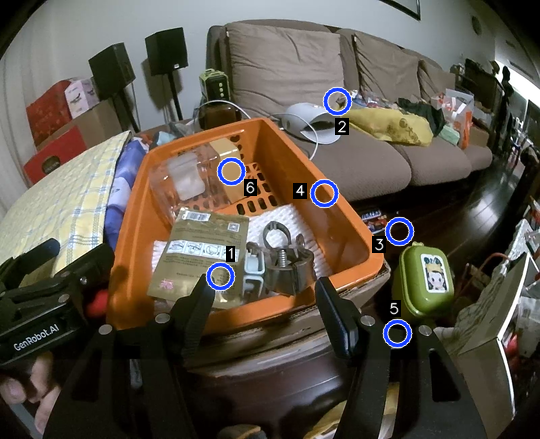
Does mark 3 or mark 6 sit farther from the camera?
The farther one is mark 3.
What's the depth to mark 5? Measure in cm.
Depth: 6.3 centimeters.
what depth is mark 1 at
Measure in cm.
18.7 centimeters, roughly.
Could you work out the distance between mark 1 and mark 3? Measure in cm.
My estimate is 94.5 centimeters.
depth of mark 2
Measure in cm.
Its depth is about 76.9 centimeters.
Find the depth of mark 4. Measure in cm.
Depth: 20.1 centimeters.
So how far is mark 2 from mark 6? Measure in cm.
roughly 78.3 centimeters
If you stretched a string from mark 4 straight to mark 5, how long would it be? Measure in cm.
My estimate is 15.8 centimeters.
